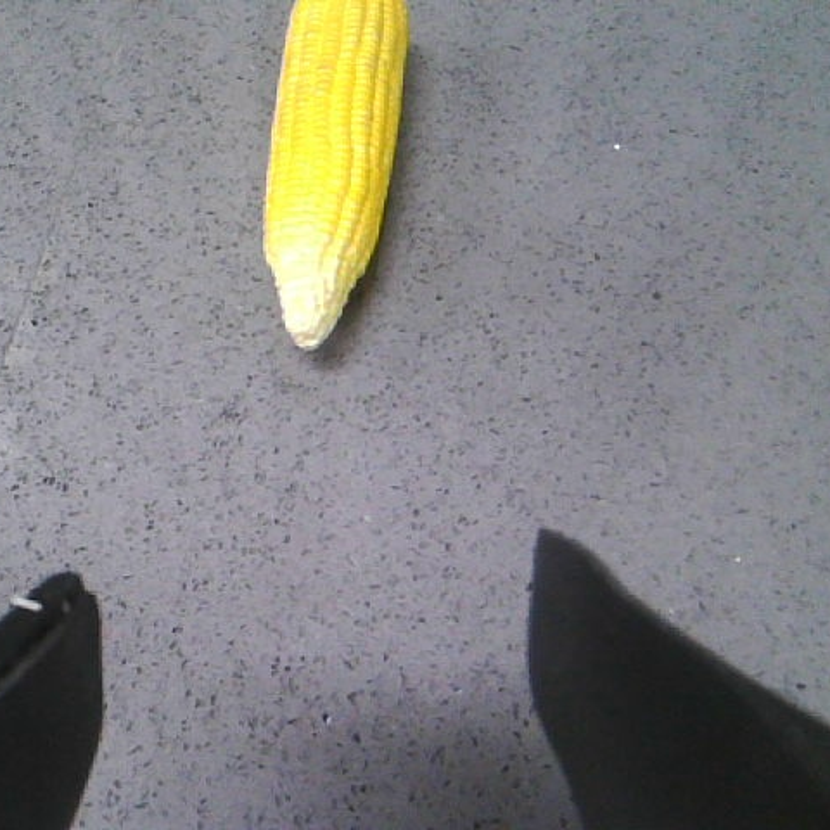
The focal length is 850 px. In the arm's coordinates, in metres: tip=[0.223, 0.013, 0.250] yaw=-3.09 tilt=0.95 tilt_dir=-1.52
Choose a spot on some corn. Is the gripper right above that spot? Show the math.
Corn: pixel (338, 104)
Spot straight below the gripper: (326, 801)
Gap right in the image ~ 0.011 m
Gap up in the image ~ 0.226 m
Image right, in the arm's axes = (cos(yaw), sin(yaw)) = (cos(-3.09), sin(-3.09)) = (-0.999, -0.052)
Image up, in the arm's axes = (-sin(yaw), cos(yaw)) = (0.052, -0.999)
Move = gap right * image right + gap up * image up = 0.011 * (-0.999, -0.052) + 0.226 * (0.052, -0.999) = (0.001, -0.226) m
New position = tip + move = (0.223, 0.013) + (0.001, -0.226) = (0.224, -0.213) m
Distance to move = sqrt(0.001**2 + (-0.226)**2) = 0.226 m
Lined up (within 0.02 m)? 0.226 >= 0.02, so no
